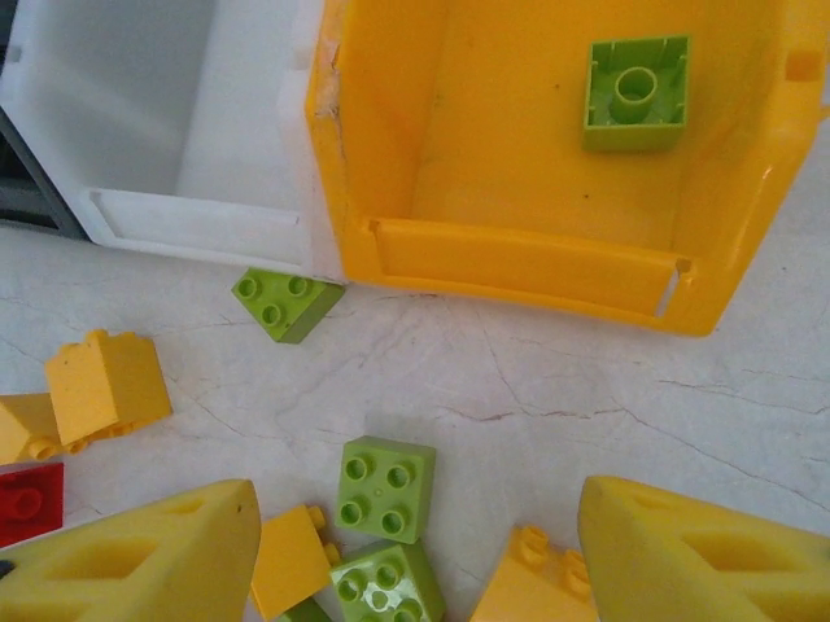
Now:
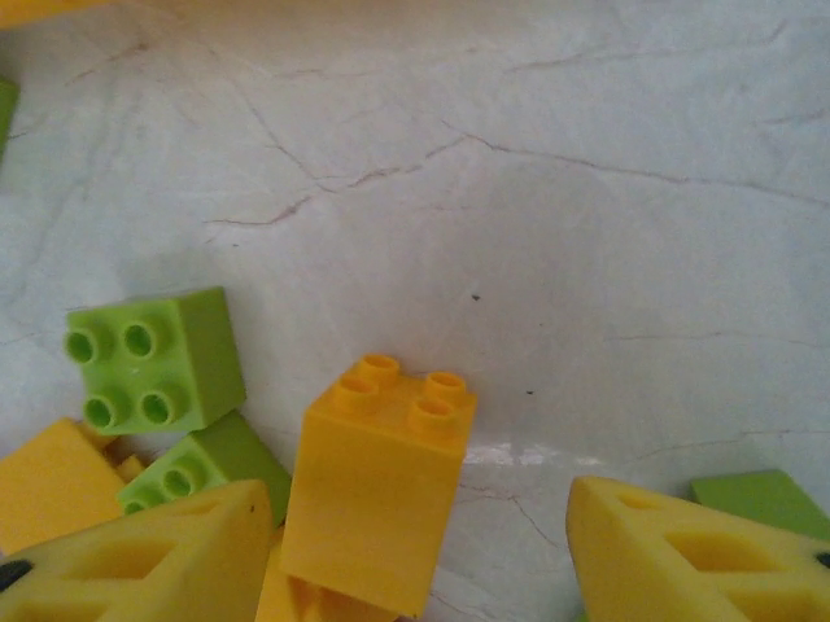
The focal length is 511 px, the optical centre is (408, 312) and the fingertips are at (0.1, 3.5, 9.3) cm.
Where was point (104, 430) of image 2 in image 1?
[346, 525]
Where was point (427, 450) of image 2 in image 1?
[577, 604]
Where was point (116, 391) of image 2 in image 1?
[365, 503]
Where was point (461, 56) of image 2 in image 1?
[630, 364]
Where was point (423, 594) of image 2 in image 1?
out of view
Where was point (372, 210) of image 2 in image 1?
[552, 433]
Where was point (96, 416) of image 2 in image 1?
[344, 514]
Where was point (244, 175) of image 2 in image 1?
[474, 387]
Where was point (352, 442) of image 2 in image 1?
[529, 584]
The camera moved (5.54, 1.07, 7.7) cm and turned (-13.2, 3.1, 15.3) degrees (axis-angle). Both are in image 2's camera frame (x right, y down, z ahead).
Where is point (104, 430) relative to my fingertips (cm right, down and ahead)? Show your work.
Match in image 1: (346, 525)
Lens distortion: small
Corrected for the turn = (346, 525) rotated by (13.2, -3.1, -15.3) degrees = (363, 410)
Parallax in x = 363 - 104 = 259 px
Pixels from centre = 363 - 408 = -45 px
Depth = (focal length * move right - pixels from centre * move ahead) / parallax = (511 * 5.54 - (-45) * 7.7) / 259 = (2830.94 - (-346.5)) / 259 = 3177.44 / 259 = 12.3 cm
Right of the camera = (x - centre x) * depth / focal length = (104 - 408) * 12.3 / 511 = -7.3 cm
Down from the camera = (y - centre y) * depth / focal length = (430 - 312) * 12.3 / 511 = 2.8 cm
From the fingertips = (right, down, depth) - fingertips = (-7.3, 2.8, 12.3) - (0.1, 3.5, 9.3) = (-7.4, -0.7, 3.0) cm
If I closed now, would that point be between the fingertips? no
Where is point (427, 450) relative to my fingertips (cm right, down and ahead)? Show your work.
Match in image 1: (577, 604)
Lens distortion: small
Corrected for the turn = (577, 604) rotated by (13.2, -3.1, -15.3) degrees = (583, 417)
Parallax in x = 583 - 427 = 156 px
Pixels from centre = 583 - 408 = 175 px
Depth = (focal length * move right - pixels from centre * move ahead) / parallax = (511 * 5.54 - 175 * 7.7) / 156 = (2830.94 - 1347.5) / 156 = 1483.44 / 156 = 9.5 cm
Right of the camera = (x - centre x) * depth / focal length = (427 - 408) * 9.5 / 511 = 0.4 cm
Down from the camera = (y - centre y) * depth / focal length = (450 - 312) * 9.5 / 511 = 2.6 cm
From the fingertips = (right, down, depth) - fingertips = (0.4, 2.6, 9.5) - (0.1, 3.5, 9.3) = (0.3, -0.9, 0.2) cm
If I closed now, would that point be between the fingertips? maybe
